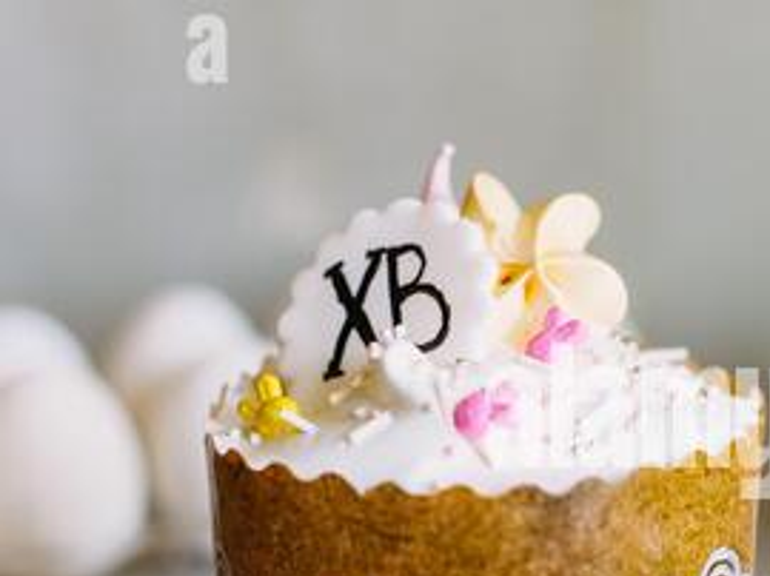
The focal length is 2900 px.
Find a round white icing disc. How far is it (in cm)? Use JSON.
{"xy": [389, 295], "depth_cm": 53.3}
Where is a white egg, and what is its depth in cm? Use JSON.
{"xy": [189, 443], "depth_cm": 69.1}
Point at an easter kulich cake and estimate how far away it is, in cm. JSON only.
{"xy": [483, 548], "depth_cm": 51.2}
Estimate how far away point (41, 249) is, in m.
0.799
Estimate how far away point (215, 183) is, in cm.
79.4
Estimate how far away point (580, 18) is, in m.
0.777
